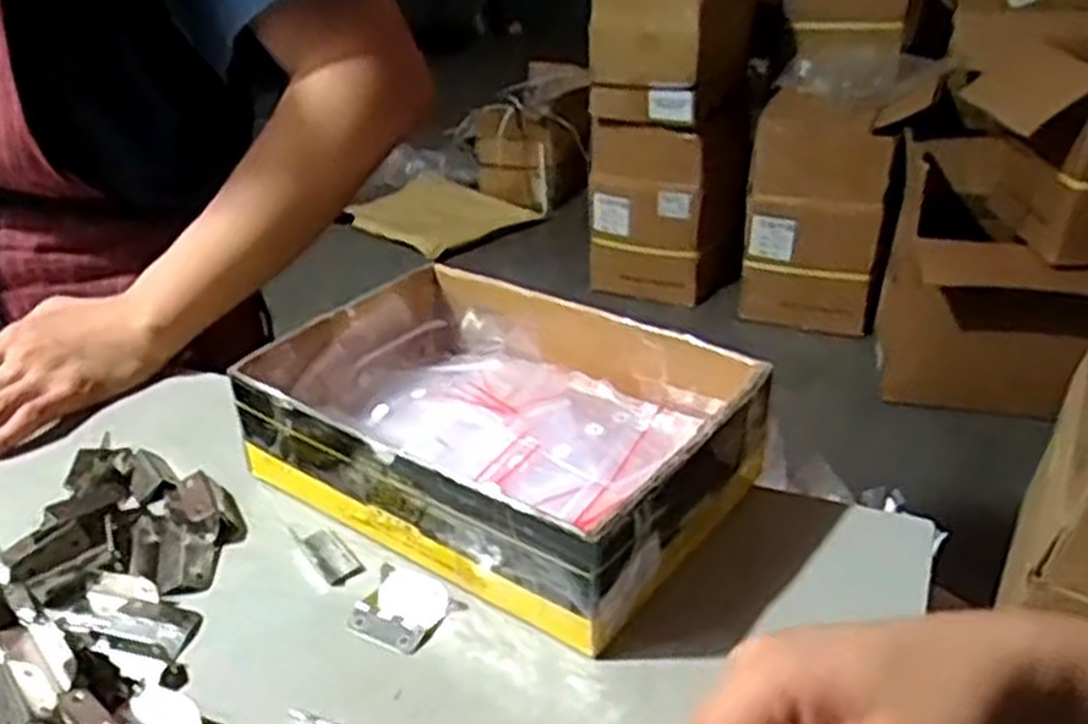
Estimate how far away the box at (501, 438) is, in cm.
54.6
